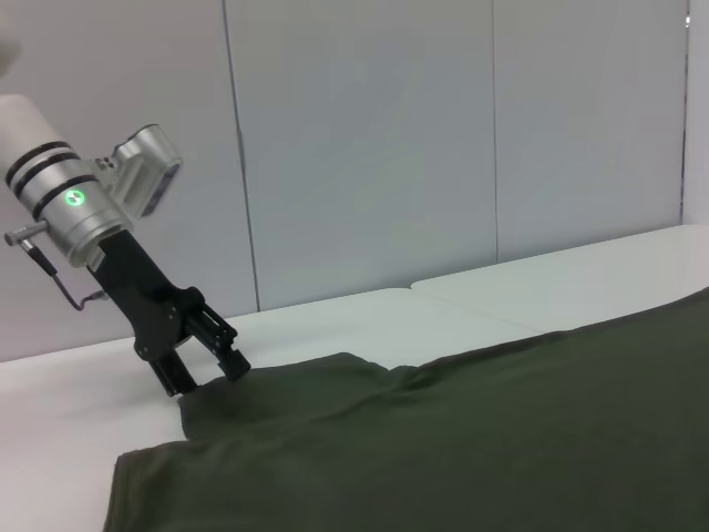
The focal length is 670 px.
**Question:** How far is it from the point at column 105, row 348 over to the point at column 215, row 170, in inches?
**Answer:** ~9.3 inches

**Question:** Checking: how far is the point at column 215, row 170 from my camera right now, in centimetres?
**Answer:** 79.5 centimetres or so.

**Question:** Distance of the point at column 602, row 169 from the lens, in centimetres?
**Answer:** It's 109.3 centimetres away.

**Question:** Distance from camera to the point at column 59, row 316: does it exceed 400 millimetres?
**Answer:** yes

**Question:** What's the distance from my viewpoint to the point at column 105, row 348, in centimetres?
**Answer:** Roughly 73.9 centimetres from the viewpoint.

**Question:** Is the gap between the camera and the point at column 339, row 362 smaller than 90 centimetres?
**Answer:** yes

